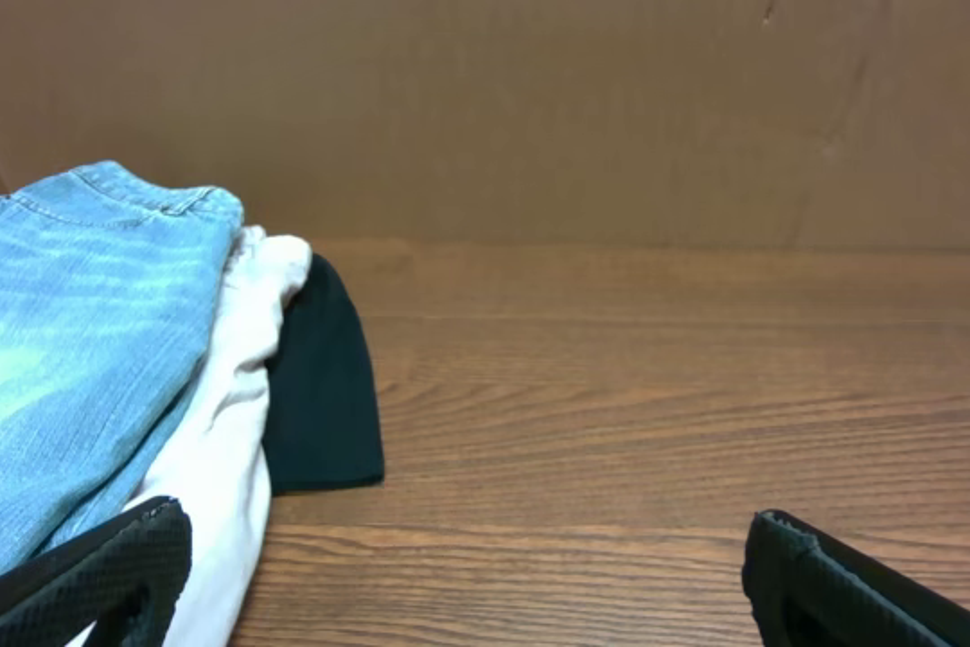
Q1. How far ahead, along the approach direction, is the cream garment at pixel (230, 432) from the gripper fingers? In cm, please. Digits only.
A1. 17.1

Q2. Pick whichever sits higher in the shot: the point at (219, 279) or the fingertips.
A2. The point at (219, 279)

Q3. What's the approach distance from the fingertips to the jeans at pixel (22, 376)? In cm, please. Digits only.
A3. 19.4

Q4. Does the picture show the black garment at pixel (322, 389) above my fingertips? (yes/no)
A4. Yes

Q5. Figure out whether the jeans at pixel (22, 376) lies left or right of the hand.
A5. left

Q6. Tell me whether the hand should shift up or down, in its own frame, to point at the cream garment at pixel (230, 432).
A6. down

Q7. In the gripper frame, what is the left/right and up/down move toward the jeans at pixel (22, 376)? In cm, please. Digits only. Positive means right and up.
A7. [-24.1, -8.8]

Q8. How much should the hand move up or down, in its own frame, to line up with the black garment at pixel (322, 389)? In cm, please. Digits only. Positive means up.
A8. -12.5

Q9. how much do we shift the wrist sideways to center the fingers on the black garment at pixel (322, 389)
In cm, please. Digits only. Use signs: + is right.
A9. -9.5

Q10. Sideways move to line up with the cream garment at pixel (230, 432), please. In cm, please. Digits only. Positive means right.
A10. -12.3

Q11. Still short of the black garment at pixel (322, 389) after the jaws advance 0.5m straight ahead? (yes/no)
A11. No

